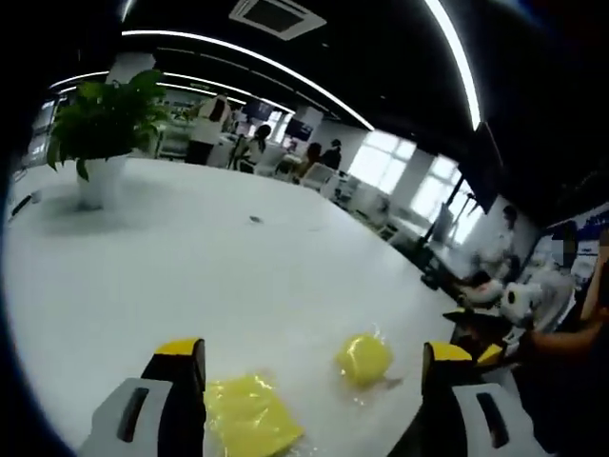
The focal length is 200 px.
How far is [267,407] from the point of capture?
0.14 metres

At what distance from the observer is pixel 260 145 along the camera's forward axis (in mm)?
2372

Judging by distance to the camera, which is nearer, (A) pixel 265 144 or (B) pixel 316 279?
(B) pixel 316 279

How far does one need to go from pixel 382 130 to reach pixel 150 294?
18.903 feet

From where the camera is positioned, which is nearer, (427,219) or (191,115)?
(191,115)

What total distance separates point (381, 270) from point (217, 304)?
1.712 feet

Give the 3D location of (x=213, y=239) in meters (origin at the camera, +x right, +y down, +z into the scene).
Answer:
(-0.212, -0.016, 0.386)

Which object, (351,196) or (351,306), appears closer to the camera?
(351,306)

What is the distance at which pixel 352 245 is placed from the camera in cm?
73.3

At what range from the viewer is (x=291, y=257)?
470 millimetres

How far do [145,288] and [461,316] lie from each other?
1.756 ft

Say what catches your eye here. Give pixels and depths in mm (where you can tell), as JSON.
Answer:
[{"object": "white worktop", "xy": [190, 257], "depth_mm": 308}, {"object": "round yellow block", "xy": [363, 356], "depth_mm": 243}, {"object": "square yellow block", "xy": [245, 417]}, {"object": "potted plant", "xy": [100, 129]}]

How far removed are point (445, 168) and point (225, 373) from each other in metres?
4.86

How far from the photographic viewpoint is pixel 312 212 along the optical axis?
0.87 metres

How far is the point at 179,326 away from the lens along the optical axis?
0.20 meters

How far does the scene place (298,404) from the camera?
18.3 cm

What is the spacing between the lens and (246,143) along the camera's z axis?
2.50 meters

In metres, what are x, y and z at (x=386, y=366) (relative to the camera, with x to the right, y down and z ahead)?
(0.105, 0.173, 0.244)
